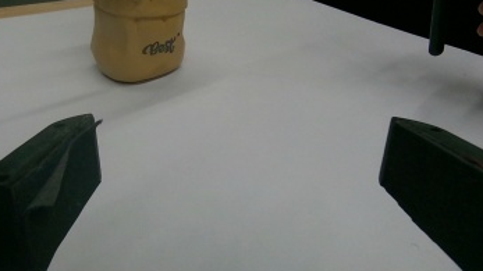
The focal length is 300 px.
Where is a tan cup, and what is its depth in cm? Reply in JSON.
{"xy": [138, 35], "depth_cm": 23.8}
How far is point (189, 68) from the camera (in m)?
0.302
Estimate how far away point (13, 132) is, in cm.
20.1
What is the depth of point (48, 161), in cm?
6.6
